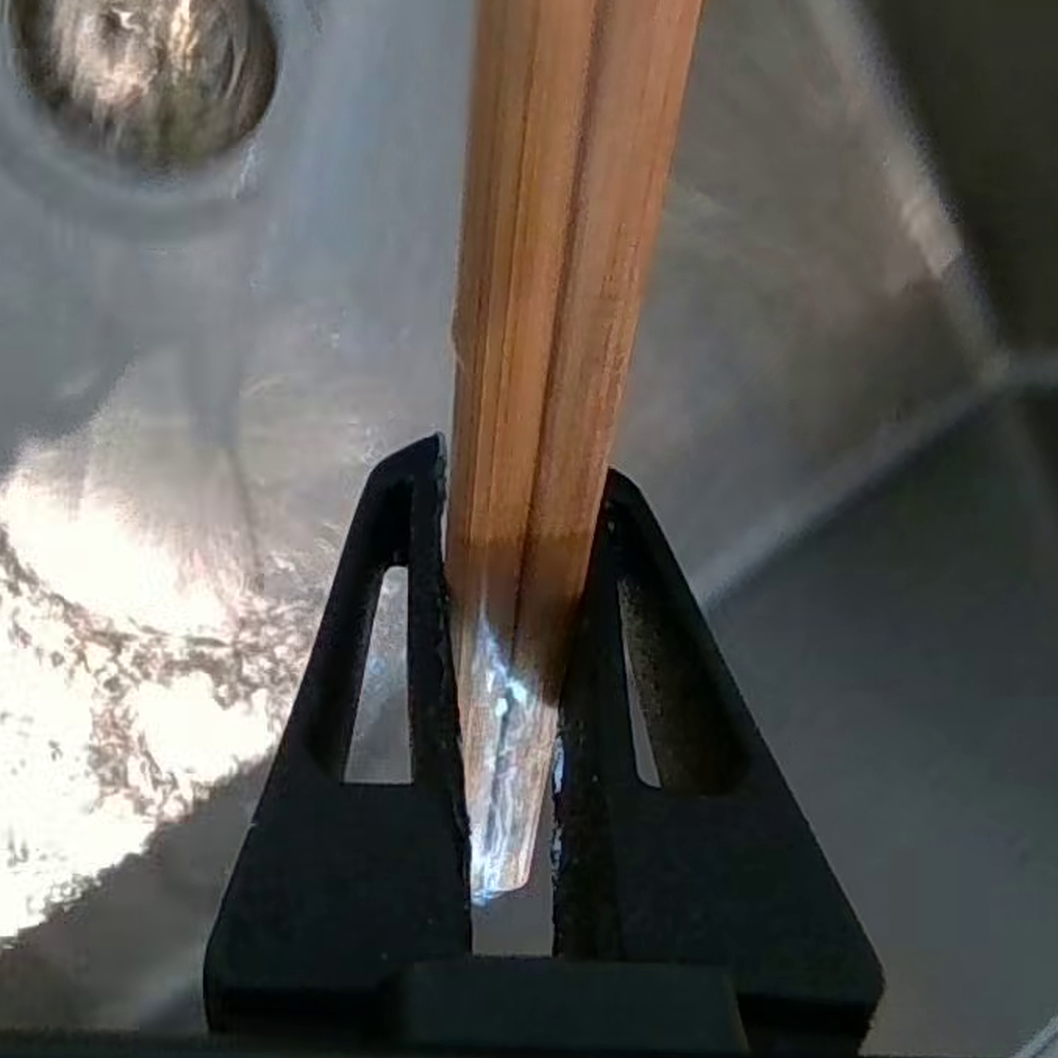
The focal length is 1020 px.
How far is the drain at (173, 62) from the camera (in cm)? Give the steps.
Physical size: about 7.8 cm
Opposite edges: (16, 62), (275, 62)
Apparent size = 275 - 16 = 259 px
Distance from the camera = focal length * physical size / apparent size = 1020 * 7.8 / 259 = 30.7 cm
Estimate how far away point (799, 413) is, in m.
0.39
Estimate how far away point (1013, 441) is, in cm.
35.3
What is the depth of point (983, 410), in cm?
38.3
